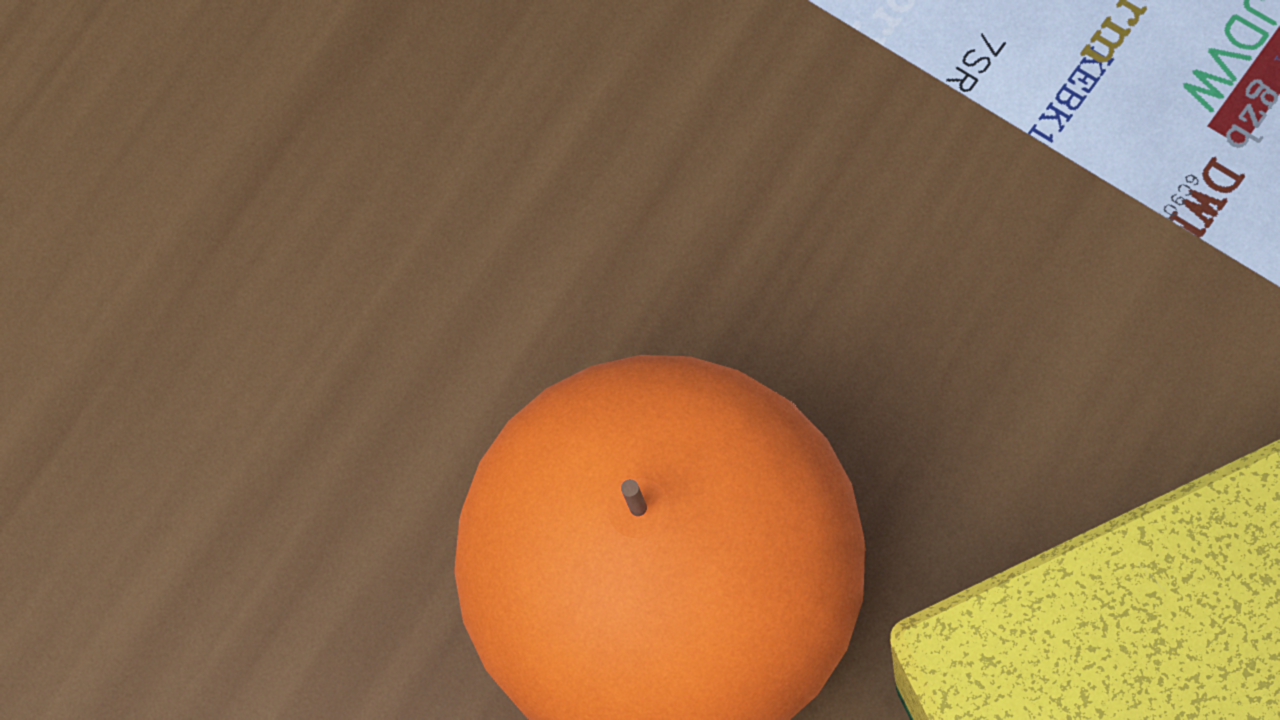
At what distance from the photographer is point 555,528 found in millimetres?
378

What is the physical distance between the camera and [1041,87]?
452 millimetres

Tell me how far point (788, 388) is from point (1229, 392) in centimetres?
7.2

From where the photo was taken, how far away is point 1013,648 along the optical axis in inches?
15.09

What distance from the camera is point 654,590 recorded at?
373 mm

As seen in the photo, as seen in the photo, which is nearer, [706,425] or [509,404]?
[706,425]

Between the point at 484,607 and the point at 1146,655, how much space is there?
0.10m

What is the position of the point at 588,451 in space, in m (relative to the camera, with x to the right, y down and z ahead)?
(-0.007, 0.013, 0.381)

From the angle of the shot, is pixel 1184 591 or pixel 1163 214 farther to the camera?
pixel 1163 214

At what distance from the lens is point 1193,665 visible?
1.245 ft

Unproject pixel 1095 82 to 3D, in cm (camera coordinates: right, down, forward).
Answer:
(7.7, -4.7, 45.1)

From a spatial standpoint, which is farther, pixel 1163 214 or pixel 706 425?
pixel 1163 214

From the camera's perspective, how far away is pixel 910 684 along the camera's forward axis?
0.39 metres

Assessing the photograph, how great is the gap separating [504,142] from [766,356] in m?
0.06

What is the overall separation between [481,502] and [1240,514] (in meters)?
0.11

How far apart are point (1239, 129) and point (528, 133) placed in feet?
0.40

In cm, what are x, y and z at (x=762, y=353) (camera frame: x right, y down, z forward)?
(2.0, -0.1, 44.2)

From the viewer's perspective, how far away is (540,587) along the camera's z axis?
37.8 centimetres

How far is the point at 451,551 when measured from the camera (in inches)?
17.21

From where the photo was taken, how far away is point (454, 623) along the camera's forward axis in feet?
1.42

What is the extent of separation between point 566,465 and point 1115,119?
126mm
